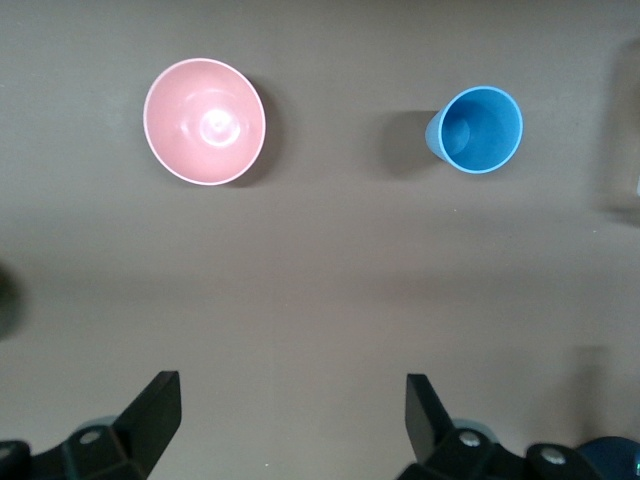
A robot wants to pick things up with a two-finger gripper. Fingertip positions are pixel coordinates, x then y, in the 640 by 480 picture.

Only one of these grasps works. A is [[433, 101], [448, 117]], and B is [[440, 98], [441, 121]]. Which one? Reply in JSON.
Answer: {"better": "A", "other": "finger_hits_object"}

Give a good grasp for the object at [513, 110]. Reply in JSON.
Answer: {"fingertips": [[453, 190], [462, 144]]}

